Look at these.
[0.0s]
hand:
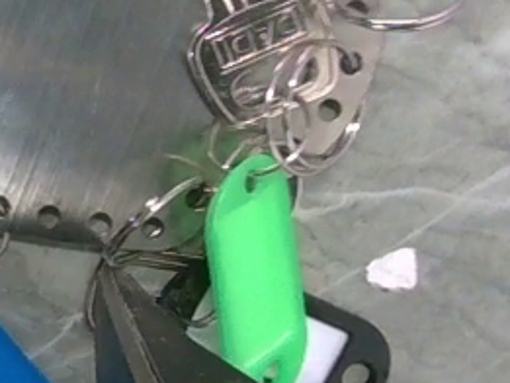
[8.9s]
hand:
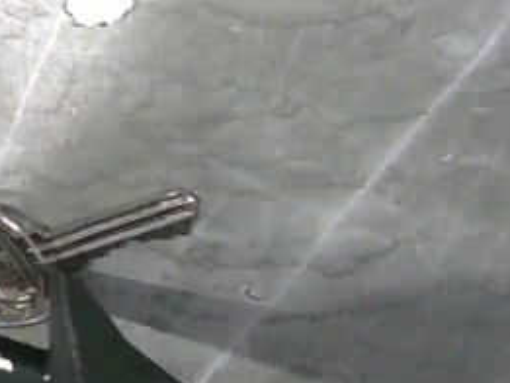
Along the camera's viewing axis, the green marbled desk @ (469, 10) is 114 mm out.
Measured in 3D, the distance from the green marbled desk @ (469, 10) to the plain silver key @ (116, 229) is 63 mm.
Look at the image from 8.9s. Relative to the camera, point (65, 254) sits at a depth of 144 mm.
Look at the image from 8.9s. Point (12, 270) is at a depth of 146 mm.
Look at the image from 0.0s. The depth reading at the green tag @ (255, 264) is 149 mm.
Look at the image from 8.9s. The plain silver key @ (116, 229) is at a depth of 141 mm.
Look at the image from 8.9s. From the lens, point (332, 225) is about 134 mm away.
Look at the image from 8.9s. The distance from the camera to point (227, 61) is 123 mm.
